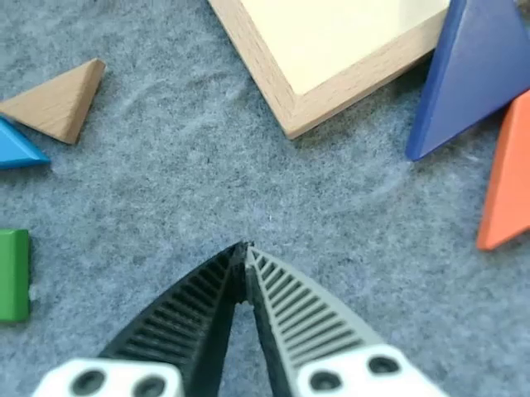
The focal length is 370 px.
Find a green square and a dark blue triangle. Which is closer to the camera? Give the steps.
Green square: pixel (13, 240), depth ≈ 14.3 cm
Dark blue triangle: pixel (479, 70), depth ≈ 11.2 cm
Comparison: 11.2 < 14.3
Closer to the camera: dark blue triangle
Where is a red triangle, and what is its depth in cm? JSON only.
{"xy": [507, 208], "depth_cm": 11.1}
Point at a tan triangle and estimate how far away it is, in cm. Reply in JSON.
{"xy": [54, 107], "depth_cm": 14.2}
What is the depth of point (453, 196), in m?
0.123
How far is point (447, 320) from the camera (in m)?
0.121
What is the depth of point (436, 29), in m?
0.119
